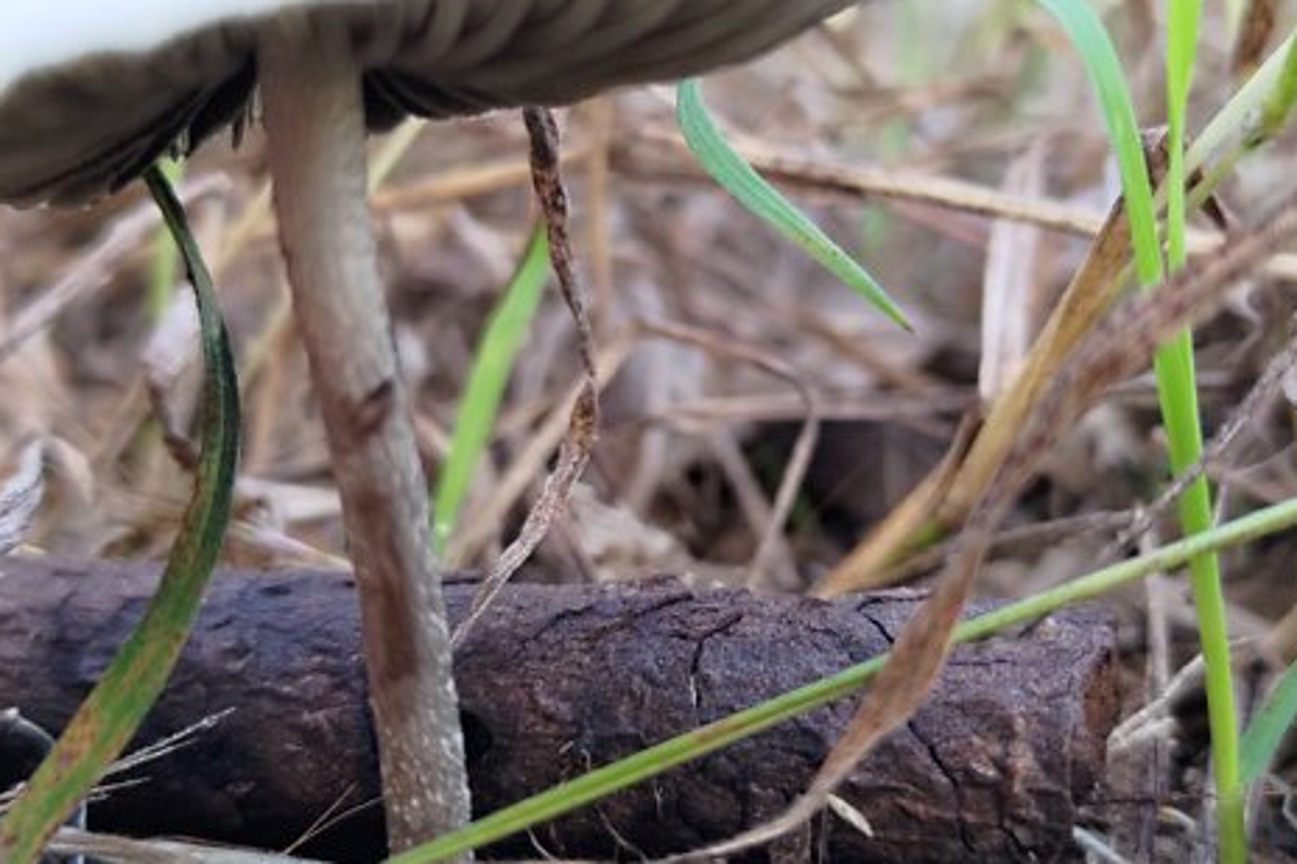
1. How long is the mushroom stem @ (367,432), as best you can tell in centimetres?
2.9
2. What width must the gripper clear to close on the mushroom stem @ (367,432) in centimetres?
0.3
